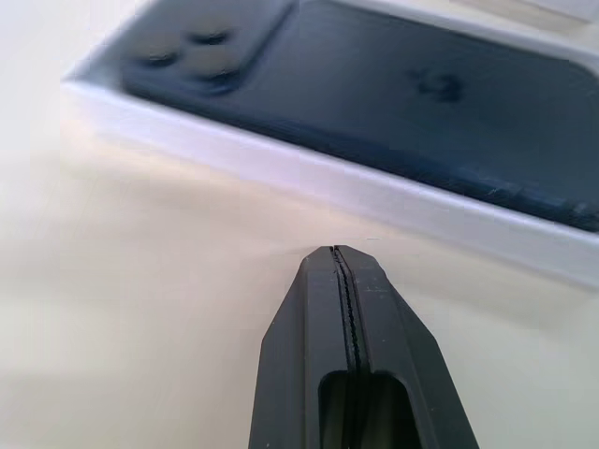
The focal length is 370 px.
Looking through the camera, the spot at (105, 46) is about 0.111 m away.
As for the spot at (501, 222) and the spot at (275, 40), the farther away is the spot at (275, 40).
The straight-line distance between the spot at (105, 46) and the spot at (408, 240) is 0.109 m.
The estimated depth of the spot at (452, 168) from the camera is 0.095 m.
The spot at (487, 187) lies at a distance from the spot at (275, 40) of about 0.076 m.
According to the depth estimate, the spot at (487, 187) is 0.092 m from the camera.
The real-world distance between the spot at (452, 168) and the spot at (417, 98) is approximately 0.025 m.
